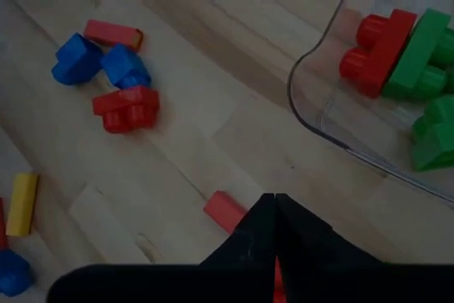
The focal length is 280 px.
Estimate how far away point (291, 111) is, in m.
0.274
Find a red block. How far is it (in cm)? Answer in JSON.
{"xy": [368, 61], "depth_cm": 22.5}
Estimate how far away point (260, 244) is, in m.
0.066
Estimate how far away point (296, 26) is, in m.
0.283
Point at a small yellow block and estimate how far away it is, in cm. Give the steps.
Location: (23, 198)
Opposite edges: (17, 235), (26, 173)
Size in the image = √((26 - 17)² + (235 - 173)²) = 63 px
Actual size ≈ 7.5 cm
Depth = focal length · actual size / size in the image = 280 · 7.5 / 63 = 33.3 cm
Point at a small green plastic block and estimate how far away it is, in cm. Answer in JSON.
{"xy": [452, 135], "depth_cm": 17.3}
